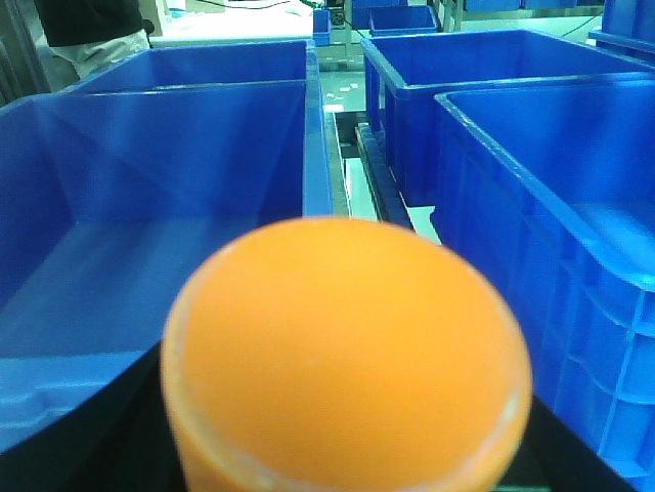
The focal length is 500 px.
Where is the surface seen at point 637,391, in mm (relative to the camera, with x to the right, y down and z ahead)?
(164, 86, 261)

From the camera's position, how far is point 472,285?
0.274 ft

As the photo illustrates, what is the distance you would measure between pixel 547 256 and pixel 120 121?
0.48 meters

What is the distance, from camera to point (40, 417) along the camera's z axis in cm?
20.1

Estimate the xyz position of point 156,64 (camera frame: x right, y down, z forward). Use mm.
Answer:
(-285, -282, 909)

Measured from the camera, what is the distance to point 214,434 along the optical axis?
65mm

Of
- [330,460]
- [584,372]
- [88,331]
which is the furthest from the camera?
[88,331]

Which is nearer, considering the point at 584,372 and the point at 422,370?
the point at 422,370

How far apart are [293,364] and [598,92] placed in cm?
62.9

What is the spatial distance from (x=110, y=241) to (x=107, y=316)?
0.492 ft

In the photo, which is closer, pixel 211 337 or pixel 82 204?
pixel 211 337

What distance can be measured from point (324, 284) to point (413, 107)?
543mm

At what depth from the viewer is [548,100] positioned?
0.58m

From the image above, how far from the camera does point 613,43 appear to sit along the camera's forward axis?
0.89 metres

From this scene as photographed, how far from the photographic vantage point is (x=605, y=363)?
269 mm

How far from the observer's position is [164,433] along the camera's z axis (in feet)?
0.30

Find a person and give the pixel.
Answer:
(92, 31)

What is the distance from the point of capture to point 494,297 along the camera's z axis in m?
0.08
